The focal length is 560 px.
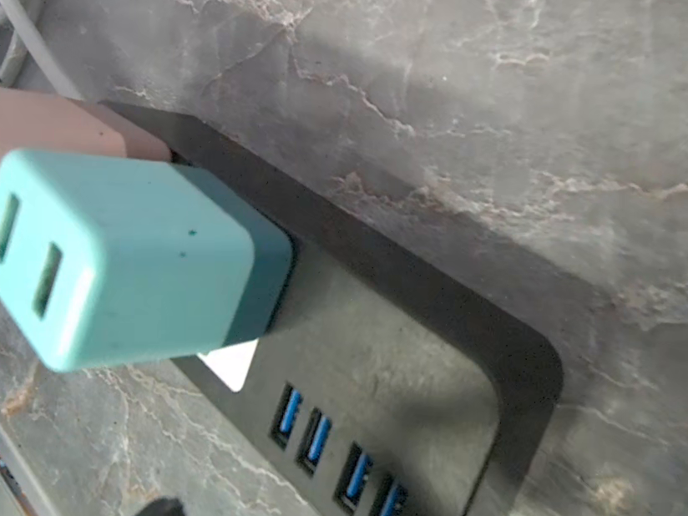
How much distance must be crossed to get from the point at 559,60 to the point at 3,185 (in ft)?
0.380

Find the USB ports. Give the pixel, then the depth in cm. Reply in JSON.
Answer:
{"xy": [354, 479], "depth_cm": 12.5}

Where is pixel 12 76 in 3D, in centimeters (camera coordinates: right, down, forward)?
(-15.4, -8.2, 29.2)

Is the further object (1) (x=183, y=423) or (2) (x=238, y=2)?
(1) (x=183, y=423)

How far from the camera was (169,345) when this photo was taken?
119 millimetres

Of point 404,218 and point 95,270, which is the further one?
point 404,218

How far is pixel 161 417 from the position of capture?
0.721 feet

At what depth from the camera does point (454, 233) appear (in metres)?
0.140

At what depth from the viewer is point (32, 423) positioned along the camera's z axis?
0.282 m

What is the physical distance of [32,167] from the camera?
4.52 inches

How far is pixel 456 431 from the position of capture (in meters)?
0.107

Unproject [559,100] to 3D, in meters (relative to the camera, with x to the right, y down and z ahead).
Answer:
(0.050, -0.034, 0.120)

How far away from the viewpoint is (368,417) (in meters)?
0.120

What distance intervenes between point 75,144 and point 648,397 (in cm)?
13.7

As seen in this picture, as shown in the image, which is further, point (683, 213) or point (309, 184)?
point (309, 184)

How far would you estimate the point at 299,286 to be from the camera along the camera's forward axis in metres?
0.132

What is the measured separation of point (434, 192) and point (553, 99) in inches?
1.46

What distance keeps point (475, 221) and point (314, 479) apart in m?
0.066
